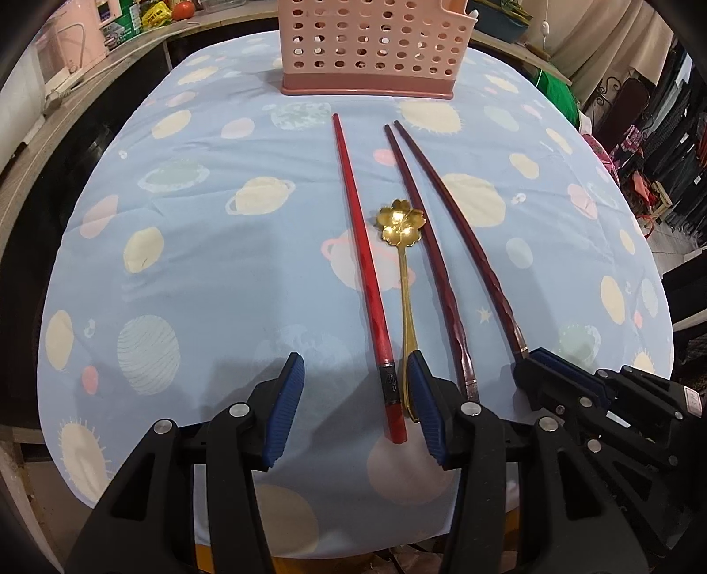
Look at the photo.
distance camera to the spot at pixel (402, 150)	18.9 centimeters
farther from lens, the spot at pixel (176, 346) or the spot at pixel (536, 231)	the spot at pixel (536, 231)
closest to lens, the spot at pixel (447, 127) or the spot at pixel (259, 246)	the spot at pixel (259, 246)
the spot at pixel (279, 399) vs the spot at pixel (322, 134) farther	the spot at pixel (322, 134)
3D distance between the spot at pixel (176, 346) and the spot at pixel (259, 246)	7.4 centimeters
